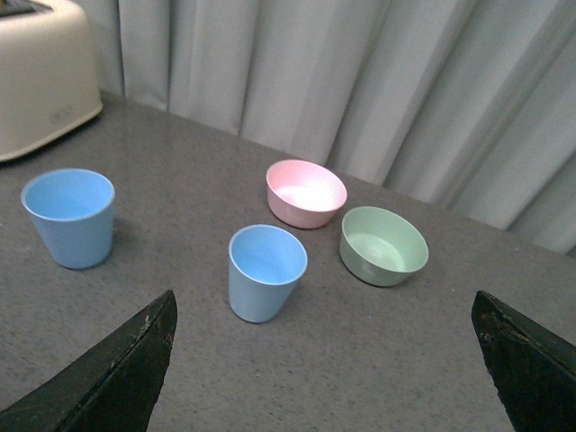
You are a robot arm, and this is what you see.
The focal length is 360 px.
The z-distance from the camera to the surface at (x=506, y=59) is 0.506 meters.
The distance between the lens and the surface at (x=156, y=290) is 0.381 meters.
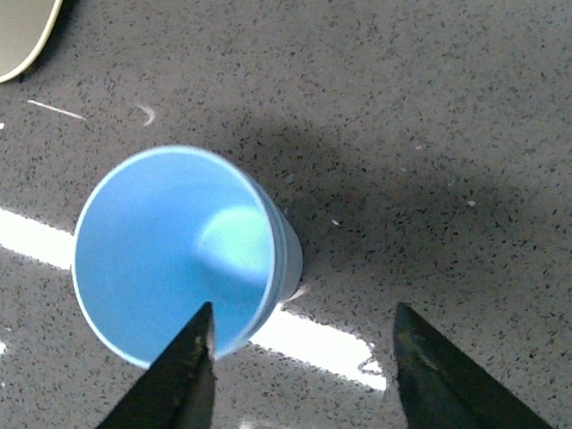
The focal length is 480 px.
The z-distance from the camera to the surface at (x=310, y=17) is 0.261 meters.
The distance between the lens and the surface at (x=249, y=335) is 0.168 meters.
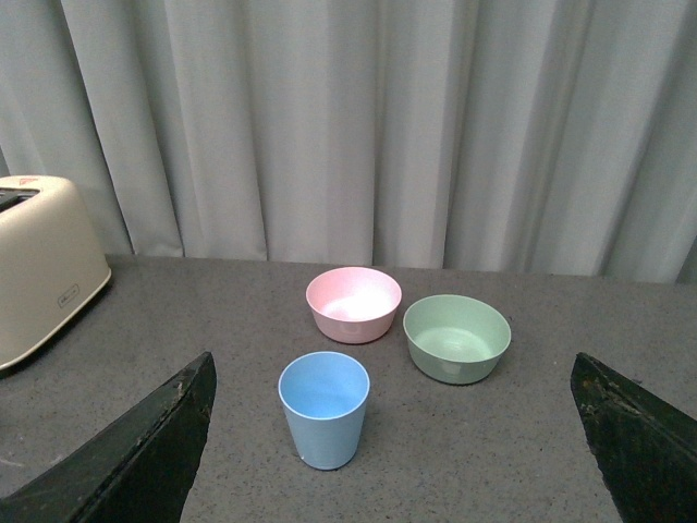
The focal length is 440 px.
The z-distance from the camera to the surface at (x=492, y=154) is 0.628 meters.
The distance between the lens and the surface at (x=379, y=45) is 0.559 meters.
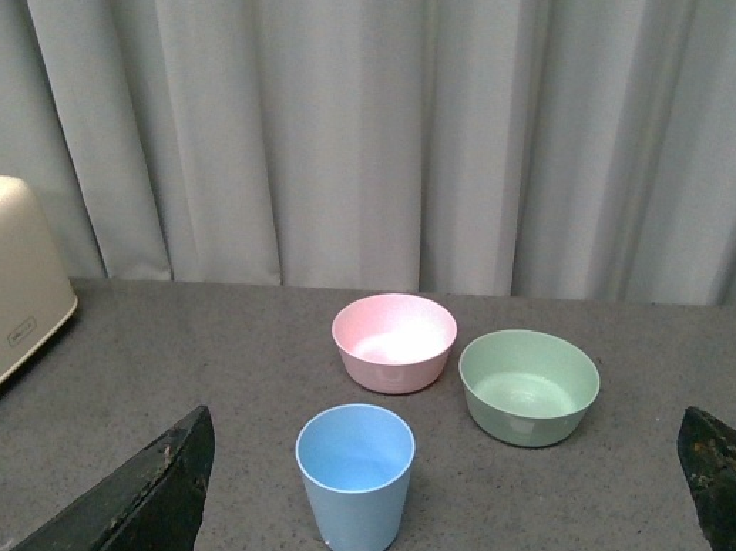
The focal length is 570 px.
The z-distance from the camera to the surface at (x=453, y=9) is 0.564 meters.
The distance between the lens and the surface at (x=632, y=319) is 0.638 meters.
